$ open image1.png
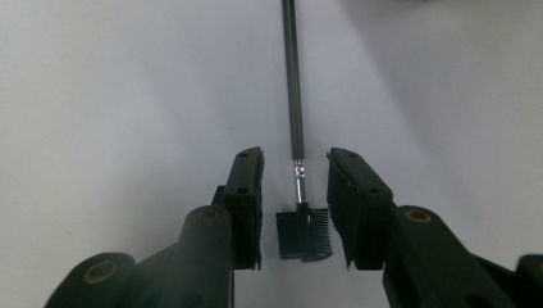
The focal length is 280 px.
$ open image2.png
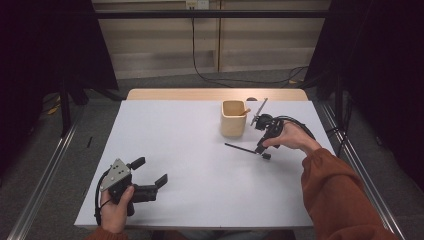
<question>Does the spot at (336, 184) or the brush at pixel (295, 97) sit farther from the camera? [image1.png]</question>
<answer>The brush at pixel (295, 97)</answer>
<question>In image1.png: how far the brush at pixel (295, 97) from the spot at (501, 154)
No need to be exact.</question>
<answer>9 cm</answer>
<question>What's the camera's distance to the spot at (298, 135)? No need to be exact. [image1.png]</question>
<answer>13 cm</answer>
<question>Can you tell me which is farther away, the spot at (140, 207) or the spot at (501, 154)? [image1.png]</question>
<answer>The spot at (140, 207)</answer>
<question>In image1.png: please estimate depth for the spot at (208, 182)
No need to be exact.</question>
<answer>14 cm</answer>
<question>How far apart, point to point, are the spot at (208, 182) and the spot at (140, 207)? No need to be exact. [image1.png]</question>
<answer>4 cm</answer>
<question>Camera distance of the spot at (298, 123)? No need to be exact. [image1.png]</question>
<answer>13 cm</answer>
